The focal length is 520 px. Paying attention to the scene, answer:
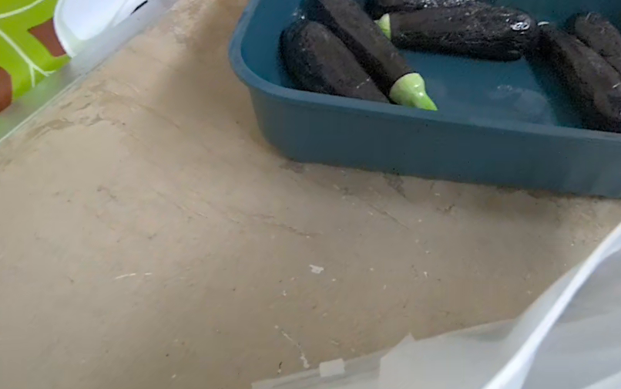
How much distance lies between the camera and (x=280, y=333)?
11.91 inches

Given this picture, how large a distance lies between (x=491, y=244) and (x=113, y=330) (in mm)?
217

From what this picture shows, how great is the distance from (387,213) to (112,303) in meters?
0.160

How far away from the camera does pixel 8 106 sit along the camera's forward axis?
45.5cm

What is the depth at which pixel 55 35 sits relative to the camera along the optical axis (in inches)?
19.22

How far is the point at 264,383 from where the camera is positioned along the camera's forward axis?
0.932 feet

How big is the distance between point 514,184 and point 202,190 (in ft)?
0.690

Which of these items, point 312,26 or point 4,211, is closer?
point 4,211

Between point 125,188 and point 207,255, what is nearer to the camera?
point 207,255

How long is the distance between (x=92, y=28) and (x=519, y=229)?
40.2 cm

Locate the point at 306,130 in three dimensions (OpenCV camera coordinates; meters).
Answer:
(0.001, -0.039, 0.344)

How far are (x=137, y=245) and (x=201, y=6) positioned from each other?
25.7 centimetres

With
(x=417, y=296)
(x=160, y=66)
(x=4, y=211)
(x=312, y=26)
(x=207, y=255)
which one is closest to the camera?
(x=417, y=296)

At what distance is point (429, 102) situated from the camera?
39.6 centimetres

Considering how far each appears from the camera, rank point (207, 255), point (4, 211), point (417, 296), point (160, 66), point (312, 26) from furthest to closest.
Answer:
point (160, 66) > point (312, 26) > point (4, 211) > point (207, 255) > point (417, 296)

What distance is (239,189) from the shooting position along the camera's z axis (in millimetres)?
372

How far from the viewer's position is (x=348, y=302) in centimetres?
31.0

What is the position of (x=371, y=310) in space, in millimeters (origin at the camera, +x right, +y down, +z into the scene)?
(37, 63, 306)

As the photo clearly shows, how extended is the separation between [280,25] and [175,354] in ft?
0.811

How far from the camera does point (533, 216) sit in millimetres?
342

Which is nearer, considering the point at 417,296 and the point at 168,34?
the point at 417,296

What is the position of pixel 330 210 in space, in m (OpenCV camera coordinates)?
(0.016, 0.010, 0.356)

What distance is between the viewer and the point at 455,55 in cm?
45.9
